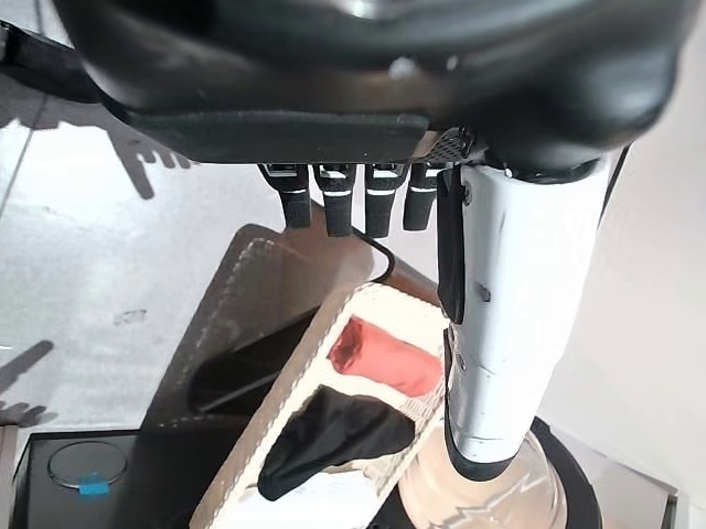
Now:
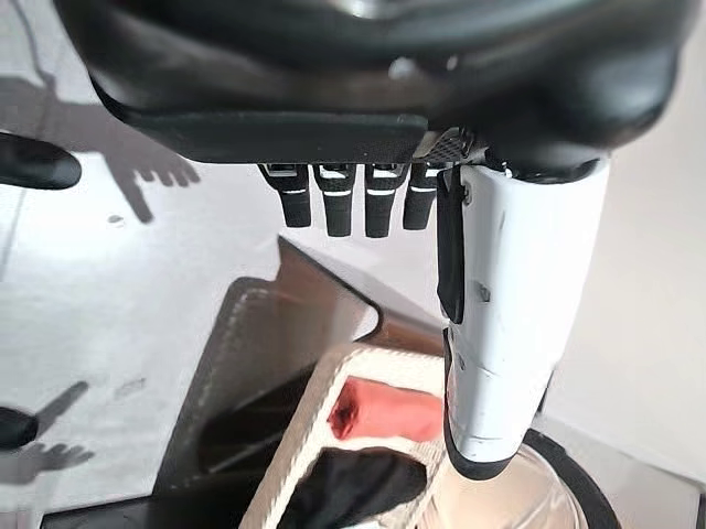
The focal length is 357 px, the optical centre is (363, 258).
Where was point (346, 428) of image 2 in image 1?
[348, 361]
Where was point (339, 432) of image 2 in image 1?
[340, 365]
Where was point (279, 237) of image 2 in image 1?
hidden
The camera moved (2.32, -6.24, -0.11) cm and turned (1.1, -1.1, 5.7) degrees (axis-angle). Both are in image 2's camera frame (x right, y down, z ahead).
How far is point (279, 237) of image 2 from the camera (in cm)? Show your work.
Same point in image 1: hidden, so can't triangulate
Depth: about 67.5 cm
